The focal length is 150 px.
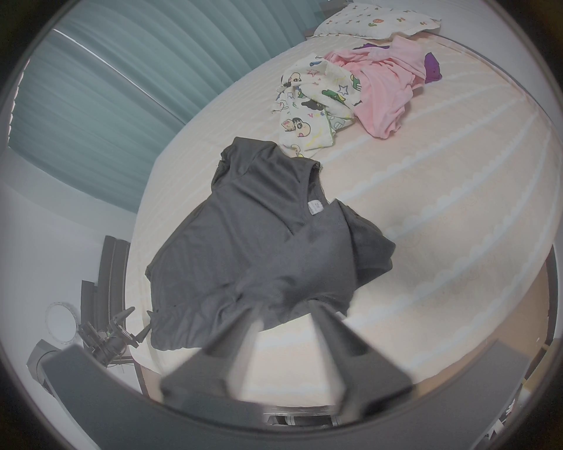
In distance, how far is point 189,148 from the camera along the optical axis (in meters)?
0.611

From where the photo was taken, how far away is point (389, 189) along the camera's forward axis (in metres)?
0.176

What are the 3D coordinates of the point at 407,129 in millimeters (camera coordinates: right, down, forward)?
(212, -161, 183)

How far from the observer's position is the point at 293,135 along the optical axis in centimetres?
25.4

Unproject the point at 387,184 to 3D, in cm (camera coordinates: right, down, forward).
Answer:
(14.6, -5.6, 17.9)

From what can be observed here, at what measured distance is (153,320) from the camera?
1.044ft

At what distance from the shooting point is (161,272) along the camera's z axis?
0.366m

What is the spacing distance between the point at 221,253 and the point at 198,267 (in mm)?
72

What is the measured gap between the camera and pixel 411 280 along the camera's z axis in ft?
0.437

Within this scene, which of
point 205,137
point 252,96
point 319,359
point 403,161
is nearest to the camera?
point 319,359

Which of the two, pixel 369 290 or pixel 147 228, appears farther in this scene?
pixel 147 228

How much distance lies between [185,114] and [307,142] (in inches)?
62.33

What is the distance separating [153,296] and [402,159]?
0.680 meters

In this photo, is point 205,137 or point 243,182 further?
point 205,137

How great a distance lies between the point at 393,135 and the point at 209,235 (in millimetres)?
386

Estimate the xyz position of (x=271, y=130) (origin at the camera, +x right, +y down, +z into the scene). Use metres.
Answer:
(-0.023, -0.224, 0.327)

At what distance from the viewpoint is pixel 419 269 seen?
0.133 m

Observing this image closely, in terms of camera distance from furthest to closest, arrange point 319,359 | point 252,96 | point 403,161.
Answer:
point 252,96 → point 403,161 → point 319,359

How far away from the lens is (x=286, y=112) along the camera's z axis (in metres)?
0.300

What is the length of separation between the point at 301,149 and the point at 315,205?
117mm

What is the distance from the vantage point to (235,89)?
66.9 centimetres

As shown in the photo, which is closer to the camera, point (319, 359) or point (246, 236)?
point (319, 359)

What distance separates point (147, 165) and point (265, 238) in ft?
6.953
